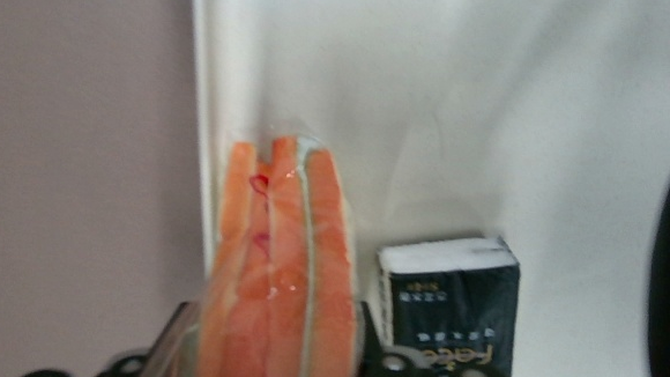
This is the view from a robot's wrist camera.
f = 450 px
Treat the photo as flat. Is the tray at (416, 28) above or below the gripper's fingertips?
above
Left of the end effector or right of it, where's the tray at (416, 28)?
right
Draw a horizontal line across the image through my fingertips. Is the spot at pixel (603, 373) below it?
yes
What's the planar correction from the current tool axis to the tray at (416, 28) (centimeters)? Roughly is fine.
right 5, then up 10
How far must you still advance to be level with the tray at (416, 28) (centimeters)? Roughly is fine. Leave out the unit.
2
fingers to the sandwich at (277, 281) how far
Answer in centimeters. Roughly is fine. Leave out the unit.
4
